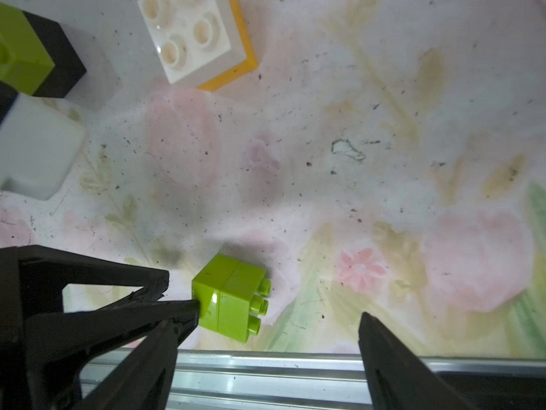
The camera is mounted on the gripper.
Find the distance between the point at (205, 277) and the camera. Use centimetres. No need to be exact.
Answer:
That's 15 cm.
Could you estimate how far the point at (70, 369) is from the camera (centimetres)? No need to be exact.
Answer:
8 cm from the camera.
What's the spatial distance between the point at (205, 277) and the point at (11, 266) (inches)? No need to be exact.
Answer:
Looks like 4 in.
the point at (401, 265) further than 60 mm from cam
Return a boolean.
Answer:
True
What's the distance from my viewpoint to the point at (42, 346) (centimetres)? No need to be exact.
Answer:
8 cm, roughly.
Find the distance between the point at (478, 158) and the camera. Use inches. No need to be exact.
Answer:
I'd say 5 in.
